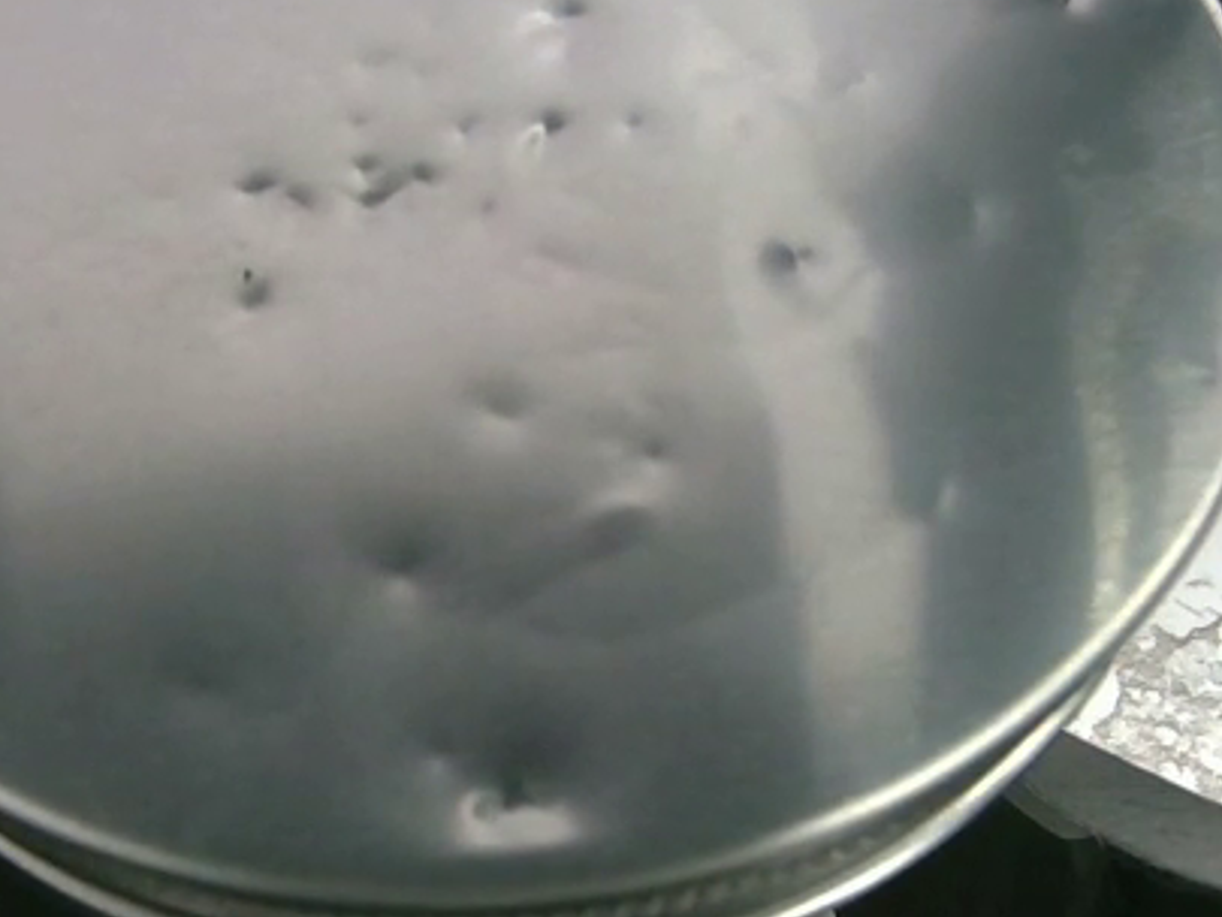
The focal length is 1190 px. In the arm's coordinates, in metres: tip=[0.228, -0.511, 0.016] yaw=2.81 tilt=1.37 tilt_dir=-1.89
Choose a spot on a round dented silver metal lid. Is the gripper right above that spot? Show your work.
Round dented silver metal lid: pixel (457, 333)
Where the gripper would land: (484, 634)
Gap right in the picture ≈ 0.002 m
Gap up in the picture ≈ -0.019 m (measured parallel to the ground, though from here the point appears above the landing spot)
Picture right, in the arm's axes = (cos(yaw), sin(yaw)) = (cos(2.81), sin(2.81)) = (-0.946, 0.326)
Picture up, in the arm's axes = (-sin(yaw), cos(yaw)) = (-0.326, -0.946)
Move = gap right * picture right + gap up * picture up = 0.002 * (-0.946, 0.326) + (-0.019) * (-0.326, -0.946) = (0.004, 0.019) m
Target = tip + move = (0.228, -0.511) + (0.004, 0.019) = (0.232, -0.492) m
Length of the move = sqrt(0.004^2 + 0.019^2) = 0.019 m
Lined up (within 0.02 m)? 0.019 < 0.02, so yes
